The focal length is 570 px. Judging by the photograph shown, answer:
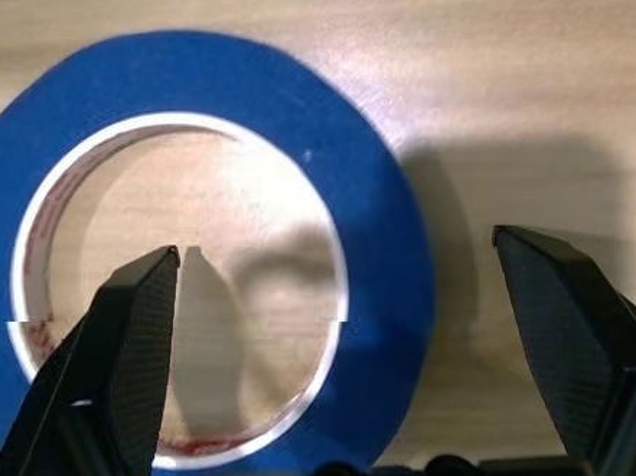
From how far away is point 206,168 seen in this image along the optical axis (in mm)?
157

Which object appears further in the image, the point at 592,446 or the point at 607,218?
the point at 607,218

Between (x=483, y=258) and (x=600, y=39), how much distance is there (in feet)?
0.215

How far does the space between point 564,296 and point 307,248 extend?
74 millimetres

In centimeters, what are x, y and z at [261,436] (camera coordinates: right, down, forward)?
(-1.5, 5.2, 14.8)

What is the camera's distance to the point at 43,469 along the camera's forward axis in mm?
70

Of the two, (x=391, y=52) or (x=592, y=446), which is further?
(x=391, y=52)

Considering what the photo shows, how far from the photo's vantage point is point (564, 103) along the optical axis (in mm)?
148

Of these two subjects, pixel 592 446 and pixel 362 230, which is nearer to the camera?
pixel 592 446

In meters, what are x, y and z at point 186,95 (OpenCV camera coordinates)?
(-0.035, -0.038, 0.150)

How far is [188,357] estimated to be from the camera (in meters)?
0.159

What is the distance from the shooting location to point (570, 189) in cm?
14.8

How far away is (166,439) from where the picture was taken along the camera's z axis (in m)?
0.159

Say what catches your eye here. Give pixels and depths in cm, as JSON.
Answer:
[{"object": "tape roll", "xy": [371, 240], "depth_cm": 14.5}]

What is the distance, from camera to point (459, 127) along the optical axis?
151 millimetres

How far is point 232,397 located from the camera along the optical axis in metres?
0.158

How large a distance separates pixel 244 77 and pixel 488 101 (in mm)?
65

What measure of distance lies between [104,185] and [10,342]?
0.051m
